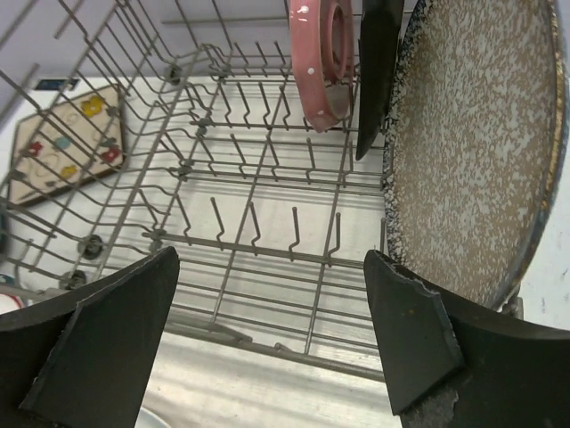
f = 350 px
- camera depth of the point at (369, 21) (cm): 28.6
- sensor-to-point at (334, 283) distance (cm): 40.4
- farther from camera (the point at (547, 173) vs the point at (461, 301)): point at (547, 173)
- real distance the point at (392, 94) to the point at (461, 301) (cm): 32.4
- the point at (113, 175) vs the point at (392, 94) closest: point at (392, 94)
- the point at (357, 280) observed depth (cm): 39.8
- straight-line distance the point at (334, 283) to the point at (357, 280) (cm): 2.7
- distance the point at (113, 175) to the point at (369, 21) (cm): 45.2
